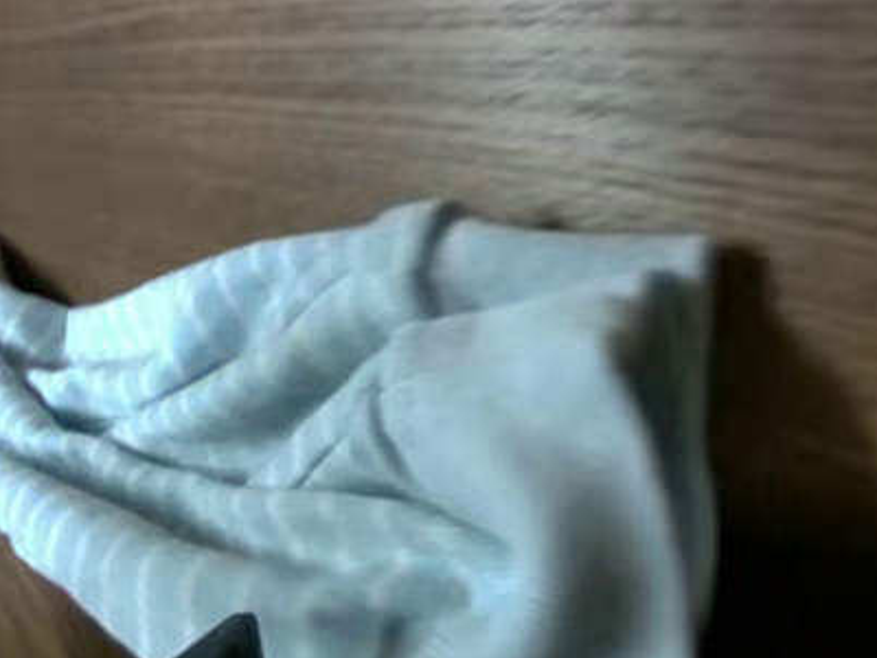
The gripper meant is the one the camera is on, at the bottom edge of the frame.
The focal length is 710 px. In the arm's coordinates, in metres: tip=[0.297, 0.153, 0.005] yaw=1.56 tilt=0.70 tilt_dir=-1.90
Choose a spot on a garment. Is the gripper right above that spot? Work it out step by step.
Garment: pixel (354, 437)
Spot straight below the gripper: (480, 651)
Gap right in the picture: about -0.026 m
Gap up in the picture: about 0.024 m
Picture right, in the arm's axes = (cos(yaw), sin(yaw)) = (cos(1.56), sin(1.56)) = (0.011, 1.000)
Picture up, in the arm's axes = (-sin(yaw), cos(yaw)) = (-1.000, 0.011)
Move = gap right * picture right + gap up * picture up = -0.026 * (0.011, 1.000) + 0.024 * (-1.000, 0.011) = (-0.024, -0.026) m
Target = tip + move = (0.297, 0.153) + (-0.024, -0.026) = (0.273, 0.127) m
Distance to move = sqrt((-0.024)^2 + (-0.026)^2) = 0.035 m
Lined up (within 0.02 m)? 0.035 >= 0.02, so no
